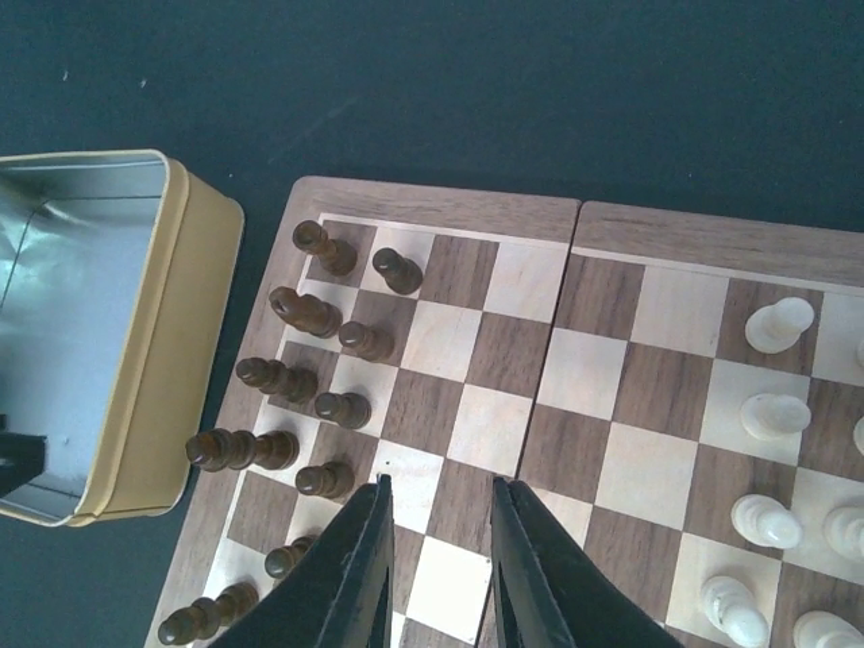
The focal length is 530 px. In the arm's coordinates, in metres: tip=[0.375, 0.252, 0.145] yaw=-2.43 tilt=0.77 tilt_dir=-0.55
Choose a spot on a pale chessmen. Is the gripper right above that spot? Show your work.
Pale chessmen: at (775, 327)
Going straight down, the gripper lands at: (526, 491)
Gap right in the picture ≈ 0.086 m
Gap up in the picture ≈ 0.052 m
Picture right, in the arm's axes = (cos(yaw), sin(yaw)) = (cos(-2.43), sin(-2.43)) = (-0.757, -0.653)
Picture up, in the arm's axes = (-sin(yaw), cos(yaw)) = (0.653, -0.757)
Move = gap right * picture right + gap up * picture up = 0.086 * (-0.757, -0.653) + 0.052 * (0.653, -0.757) = (-0.031, -0.096) m
Goal = tip + move = (0.375, 0.252) + (-0.031, -0.096) = (0.344, 0.156) m
Distance to move = sqrt((-0.031)^2 + (-0.096)^2) = 0.101 m
Lined up (within 0.02 m)? 0.101 >= 0.02, so no
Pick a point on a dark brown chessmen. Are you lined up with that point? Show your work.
Dark brown chessmen: at (338, 257)
Going straight down, the gripper lands at: (526, 491)
Gap right in the picture ≈ -0.077 m
Gap up in the picture ≈ 0.099 m
Picture right, in the arm's axes = (cos(yaw), sin(yaw)) = (cos(-2.43), sin(-2.43)) = (-0.757, -0.653)
Picture up, in the arm's axes = (-sin(yaw), cos(yaw)) = (0.653, -0.757)
Move = gap right * picture right + gap up * picture up = -0.077 * (-0.757, -0.653) + 0.099 * (0.653, -0.757) = (0.123, -0.025) m
Goal = tip + move = (0.375, 0.252) + (0.123, -0.025) = (0.498, 0.227) m
Distance to move = sqrt(0.123^2 + (-0.025)^2) = 0.126 m
Lined up (within 0.02 m)? 0.126 >= 0.02, so no
